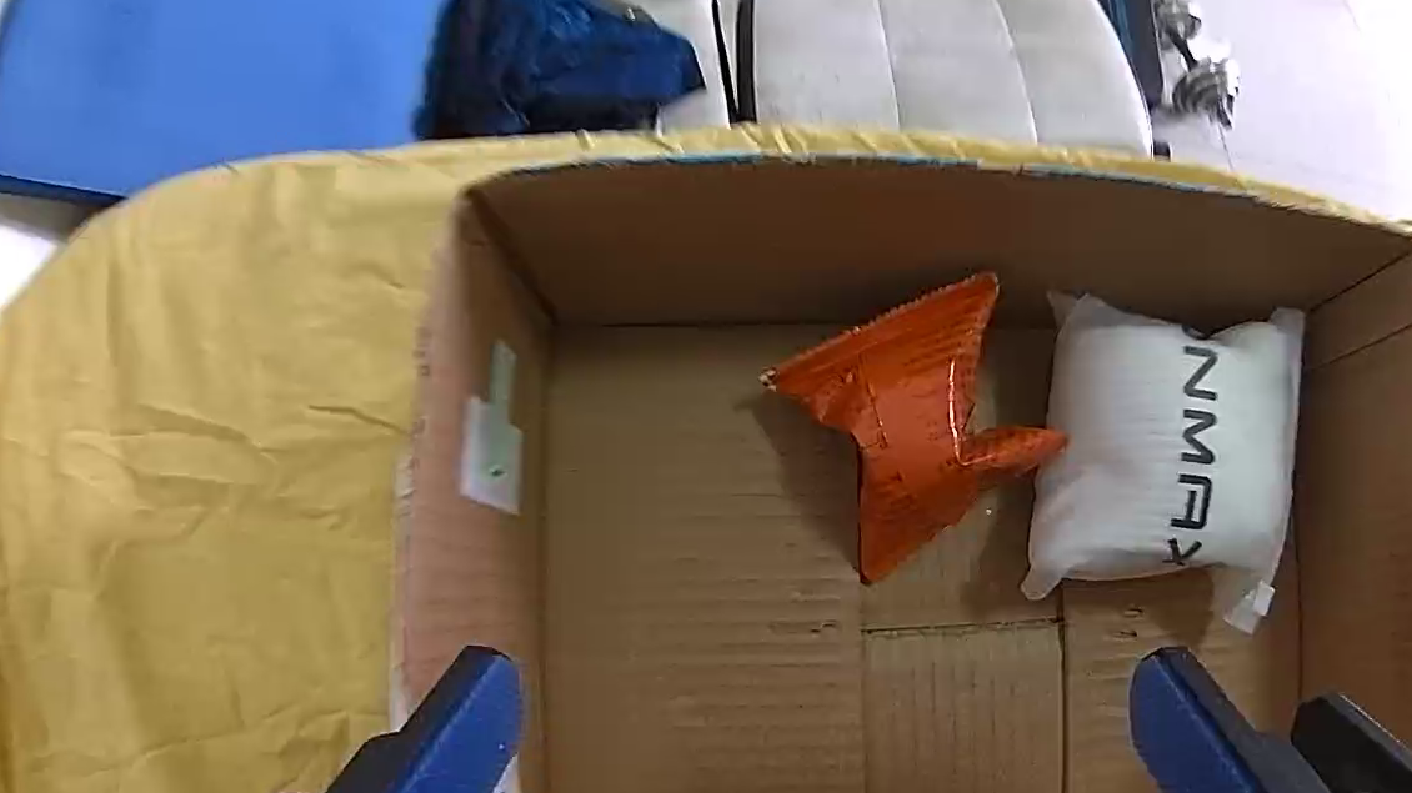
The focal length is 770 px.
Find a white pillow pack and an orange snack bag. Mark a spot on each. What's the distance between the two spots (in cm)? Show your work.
White pillow pack: pixel (1175, 446), depth ≈ 22.4 cm
Orange snack bag: pixel (919, 421), depth ≈ 22.8 cm
Offset across the image ≈ 8.3 cm
Depth offset = 22.8 − 22.4 = 0.4 cm
Distance = √(offset across the image² + depth offset²) = √(8.3² + 0.4²) = 8.3 cm
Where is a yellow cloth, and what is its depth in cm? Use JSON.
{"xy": [169, 483], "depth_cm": 25.9}
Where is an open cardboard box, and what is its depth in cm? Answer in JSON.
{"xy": [694, 259], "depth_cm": 23.2}
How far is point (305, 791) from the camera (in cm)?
23.6
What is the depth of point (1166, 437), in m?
0.23
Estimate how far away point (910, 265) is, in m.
0.24
